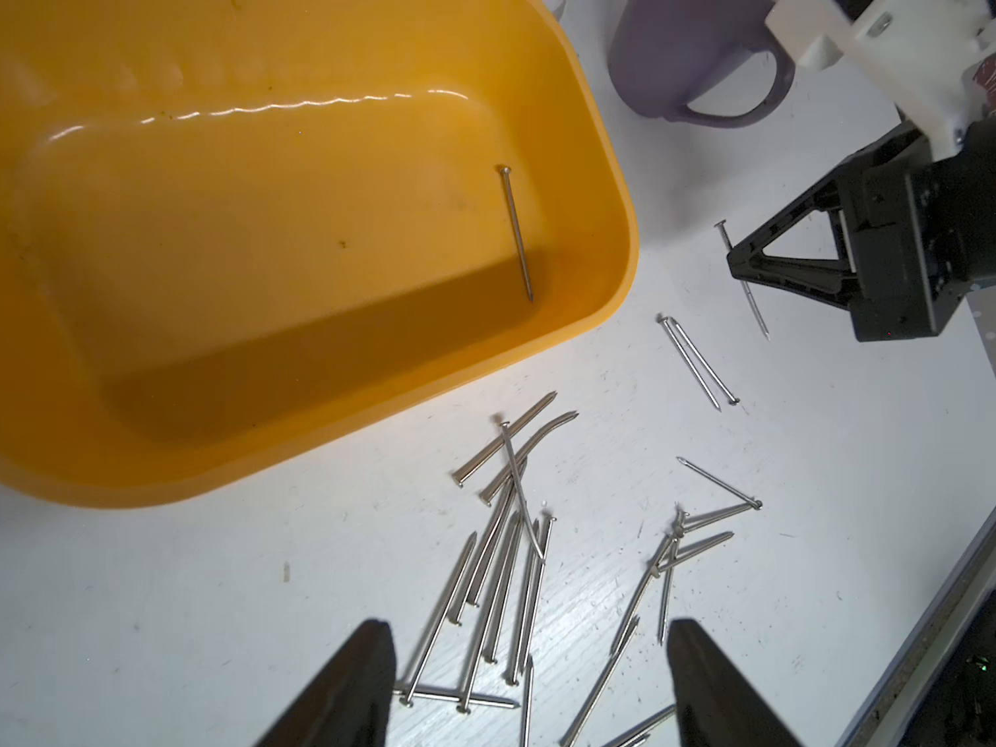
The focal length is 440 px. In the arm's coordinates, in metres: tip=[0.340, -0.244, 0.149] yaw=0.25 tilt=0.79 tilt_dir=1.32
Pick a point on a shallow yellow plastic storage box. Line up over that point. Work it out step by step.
Shallow yellow plastic storage box: at (214, 265)
Spot straight below the gripper: (414, 552)
Gap right in the picture ≈ -0.093 m
Gap up in the picture ≈ 0.118 m
Picture right, in the arm's axes = (cos(yaw), sin(yaw)) = (cos(0.25), sin(0.25)) = (0.969, 0.247)
Picture up, in the arm's axes = (-sin(yaw), cos(yaw)) = (-0.247, 0.969)
Move = gap right × picture right + gap up × picture up = -0.093 × (0.969, 0.247) + 0.118 × (-0.247, 0.969) = (-0.119, 0.091) m
Target = tip + move = (0.340, -0.244) + (-0.119, 0.091) = (0.221, -0.153) m
Distance to move = √((-0.119)² + 0.091²) = 0.150 m
Lined up already (within 0.02 m)? 0.150 ≥ 0.02, so no
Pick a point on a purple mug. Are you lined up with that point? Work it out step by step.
Purple mug: at (681, 42)
Spot straight below the gripper: (414, 552)
Gap right in the picture ≈ 0.123 m
Gap up in the picture ≈ 0.265 m
Picture right, in the arm's axes = (cos(yaw), sin(yaw)) = (cos(0.25), sin(0.25)) = (0.969, 0.247)
Picture up, in the arm's axes = (-sin(yaw), cos(yaw)) = (-0.247, 0.969)
Move = gap right × picture right + gap up × picture up = 0.123 × (0.969, 0.247) + 0.265 × (-0.247, 0.969) = (0.054, 0.287) m
Target = tip + move = (0.340, -0.244) + (0.054, 0.287) = (0.394, 0.043) m
Distance to move = √(0.054² + 0.287²) = 0.292 m
Lined up (within 0.02 m)? 0.292 ≥ 0.02, so no
